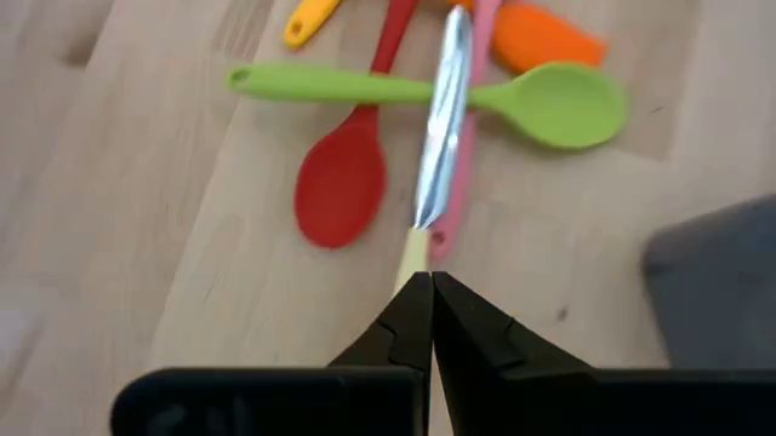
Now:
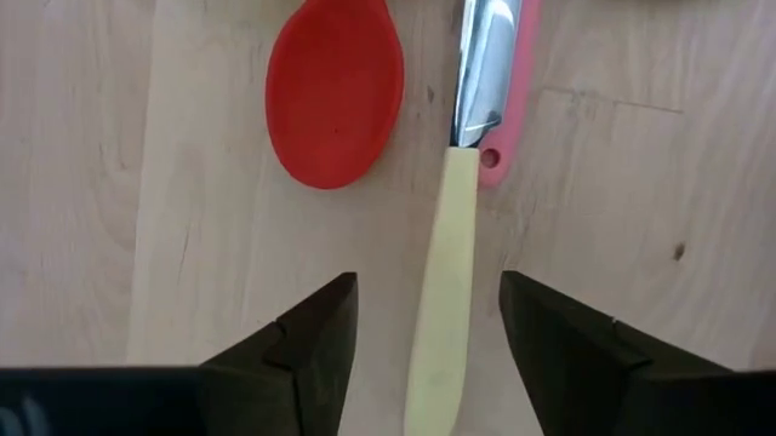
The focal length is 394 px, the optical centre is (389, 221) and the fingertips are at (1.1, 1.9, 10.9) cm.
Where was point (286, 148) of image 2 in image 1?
[304, 219]
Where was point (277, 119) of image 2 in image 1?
[300, 201]
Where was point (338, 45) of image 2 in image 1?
[347, 160]
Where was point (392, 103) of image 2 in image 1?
[376, 198]
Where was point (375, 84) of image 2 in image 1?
[367, 186]
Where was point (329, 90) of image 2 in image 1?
[337, 186]
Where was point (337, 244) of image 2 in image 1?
[328, 285]
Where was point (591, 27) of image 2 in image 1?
[504, 163]
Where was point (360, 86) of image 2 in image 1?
[357, 186]
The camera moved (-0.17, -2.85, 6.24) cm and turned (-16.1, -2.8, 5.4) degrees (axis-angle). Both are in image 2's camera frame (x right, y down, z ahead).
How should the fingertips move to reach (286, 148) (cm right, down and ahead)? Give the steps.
Same point in image 1: (304, 219)
Lens distortion: small
With the camera's turn undone = (304, 219) rotated by (16.1, 2.8, -5.4) degrees = (316, 113)
Parallax in y = 113 - 148 = -35 px
Pixels from centre = 113 - 221 = -108 px
Depth = (focal length * move down - pixels from centre * move ahead) / parallax = (394 * (-2.85) - (-108) * 6.24) / (-35) = (-1122.9 - (-673.92)) / (-35) = -448.98 / (-35) = 12.8 cm
Right of the camera = (x - centre x) * depth / focal length = (286 - 389) * 12.8 / 394 = -3.3 cm
Down from the camera = (y - centre y) * depth / focal length = (148 - 221) * 12.8 / 394 = -2.4 cm
Offset = (right, down, depth) - fingertips = (-3.3, -2.4, 12.8) - (1.1, 1.9, 10.9) = (-4.4, -4.3, 1.9) cm
Between the fingers? no
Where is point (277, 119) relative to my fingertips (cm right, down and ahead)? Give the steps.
Same point in image 1: (300, 201)
Lens distortion: small
With the camera's turn undone = (300, 201) rotated by (16.1, 2.8, -5.4) degrees = (309, 94)
Parallax in x = 309 - 277 = 32 px
Pixels from centre = 309 - 389 = -80 px
Depth = (focal length * move right - pixels from centre * move ahead) / parallax = (394 * (-0.17) - (-80) * 6.24) / 32 = (-66.98 - (-499.2)) / 32 = 432.22 / 32 = 13.5 cm
Right of the camera = (x - centre x) * depth / focal length = (277 - 389) * 13.5 / 394 = -3.8 cm
Down from the camera = (y - centre y) * depth / focal length = (119 - 221) * 13.5 / 394 = -3.5 cm
Offset = (right, down, depth) - fingertips = (-3.8, -3.5, 13.5) - (1.1, 1.9, 10.9) = (-4.9, -5.4, 2.6) cm
Between the fingers? no
